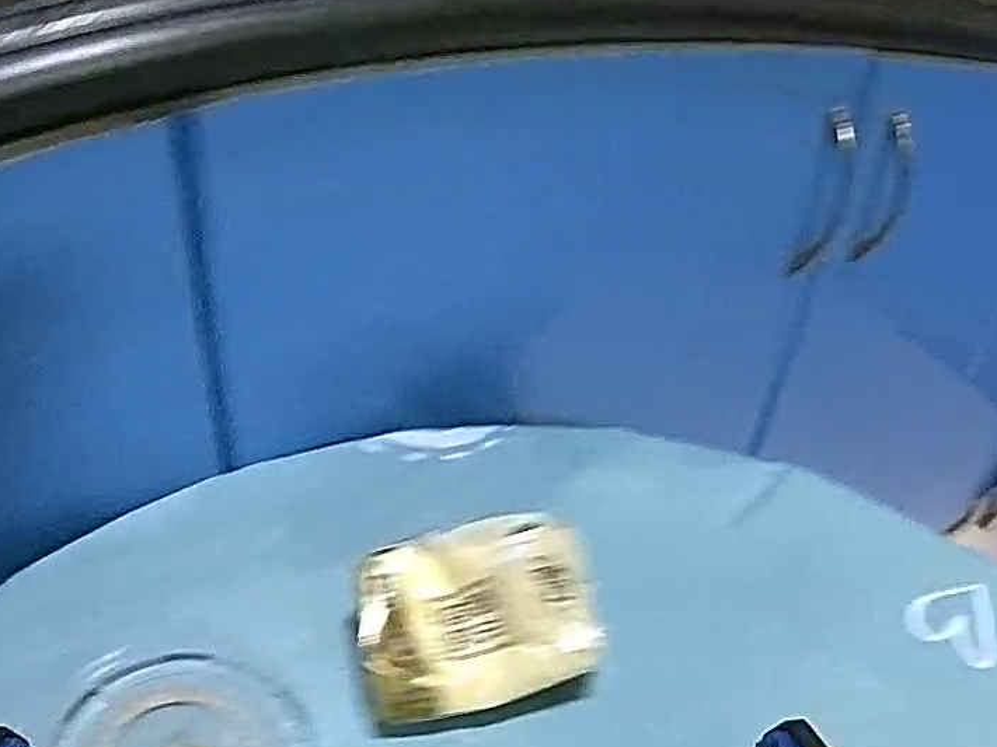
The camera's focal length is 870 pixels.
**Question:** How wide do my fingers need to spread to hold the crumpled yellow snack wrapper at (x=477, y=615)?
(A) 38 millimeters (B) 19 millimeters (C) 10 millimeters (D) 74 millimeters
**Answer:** (D) 74 millimeters

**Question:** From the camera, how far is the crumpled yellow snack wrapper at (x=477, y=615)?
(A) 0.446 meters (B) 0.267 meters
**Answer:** (B) 0.267 meters

